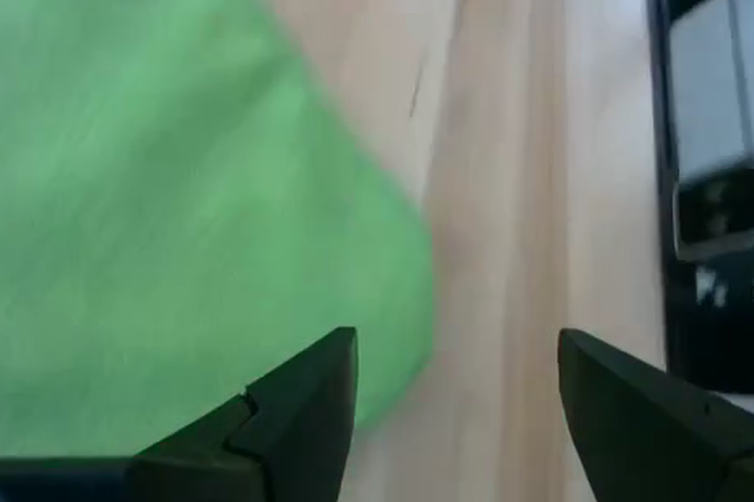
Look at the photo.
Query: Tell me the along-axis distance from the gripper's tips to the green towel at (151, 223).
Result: 5.5 centimeters
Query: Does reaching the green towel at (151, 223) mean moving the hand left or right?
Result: left
